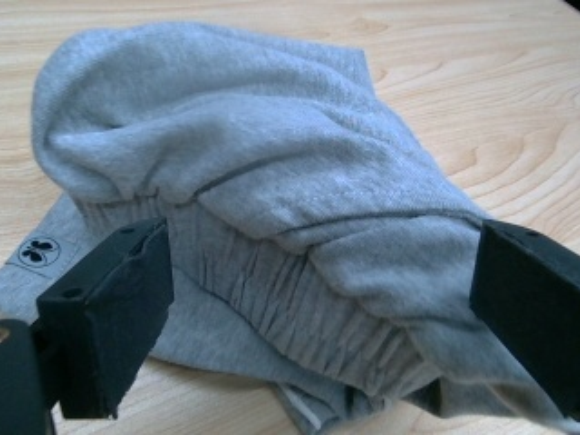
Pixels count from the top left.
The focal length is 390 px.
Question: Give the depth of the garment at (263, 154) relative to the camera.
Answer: 0.104 metres

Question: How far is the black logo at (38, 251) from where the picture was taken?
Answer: 0.168 metres

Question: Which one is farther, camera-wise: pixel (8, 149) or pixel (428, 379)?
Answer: pixel (8, 149)

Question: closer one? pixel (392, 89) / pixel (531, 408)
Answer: pixel (531, 408)

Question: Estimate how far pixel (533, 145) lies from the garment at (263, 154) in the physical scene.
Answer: 0.276 metres

